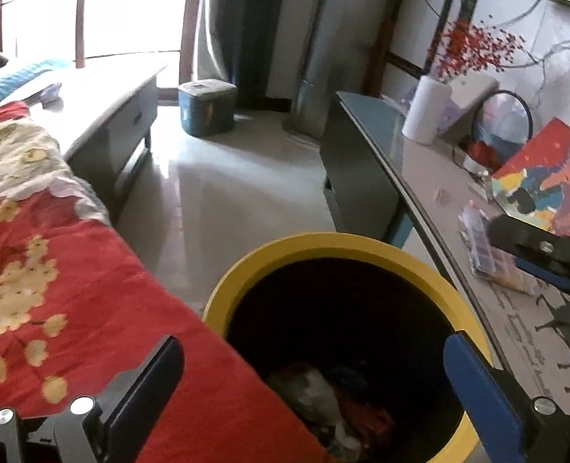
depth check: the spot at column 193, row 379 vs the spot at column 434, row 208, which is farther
The spot at column 434, row 208.
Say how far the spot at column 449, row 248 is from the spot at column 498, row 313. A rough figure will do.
15 centimetres.
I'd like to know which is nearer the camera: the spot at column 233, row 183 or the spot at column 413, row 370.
The spot at column 413, row 370.
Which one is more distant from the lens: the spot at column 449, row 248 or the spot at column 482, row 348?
The spot at column 449, row 248.
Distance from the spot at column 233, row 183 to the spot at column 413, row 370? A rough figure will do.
111 centimetres.
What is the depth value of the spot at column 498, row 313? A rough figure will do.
40 centimetres.
